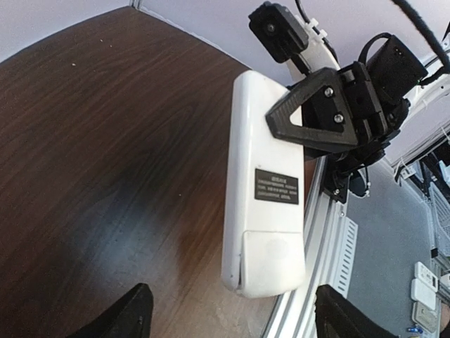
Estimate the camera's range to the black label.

I'd say 13.0 cm.

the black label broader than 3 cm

Nope.

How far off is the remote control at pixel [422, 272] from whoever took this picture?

Looks like 43.3 cm.

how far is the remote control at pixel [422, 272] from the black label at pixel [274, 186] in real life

Looks like 60.7 cm.

